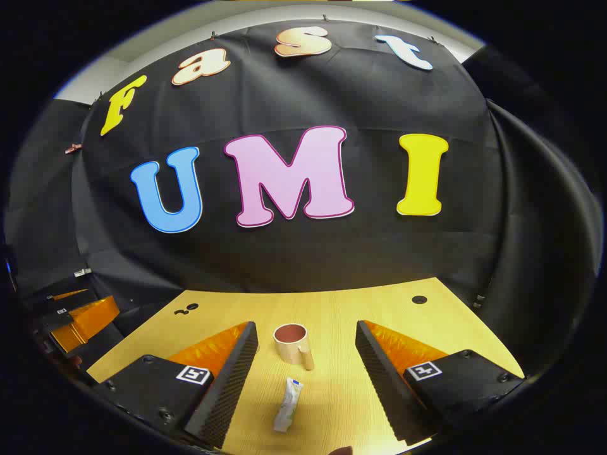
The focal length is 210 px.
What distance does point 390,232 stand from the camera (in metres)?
0.612

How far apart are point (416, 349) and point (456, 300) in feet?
1.950

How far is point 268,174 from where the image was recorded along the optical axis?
1.860ft

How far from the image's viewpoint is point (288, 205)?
597 mm

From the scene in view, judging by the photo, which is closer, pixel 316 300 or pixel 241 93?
pixel 241 93

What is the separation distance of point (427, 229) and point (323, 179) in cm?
39.6

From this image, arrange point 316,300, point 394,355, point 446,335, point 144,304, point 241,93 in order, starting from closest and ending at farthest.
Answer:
point 394,355
point 446,335
point 241,93
point 316,300
point 144,304

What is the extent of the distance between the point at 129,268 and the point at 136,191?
1.425 feet

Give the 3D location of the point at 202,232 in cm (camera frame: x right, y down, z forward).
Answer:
(-34.8, 1.9, 64.4)

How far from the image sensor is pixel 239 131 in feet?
1.725

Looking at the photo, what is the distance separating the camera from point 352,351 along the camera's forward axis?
390 millimetres

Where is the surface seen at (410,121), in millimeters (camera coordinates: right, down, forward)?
(336, -379, 494)

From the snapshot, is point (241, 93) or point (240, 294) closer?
point (241, 93)

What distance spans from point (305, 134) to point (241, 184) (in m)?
0.251

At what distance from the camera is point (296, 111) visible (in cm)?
50.7

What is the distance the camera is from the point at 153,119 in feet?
1.581

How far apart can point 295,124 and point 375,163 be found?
265 mm

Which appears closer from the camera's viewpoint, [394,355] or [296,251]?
[394,355]

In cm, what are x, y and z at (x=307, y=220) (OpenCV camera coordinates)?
(1.3, -2.3, 61.3)

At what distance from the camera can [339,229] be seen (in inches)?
24.36

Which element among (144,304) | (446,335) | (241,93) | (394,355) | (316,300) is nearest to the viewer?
(394,355)

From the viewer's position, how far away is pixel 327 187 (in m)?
0.577

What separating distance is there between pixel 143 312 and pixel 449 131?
1623 millimetres
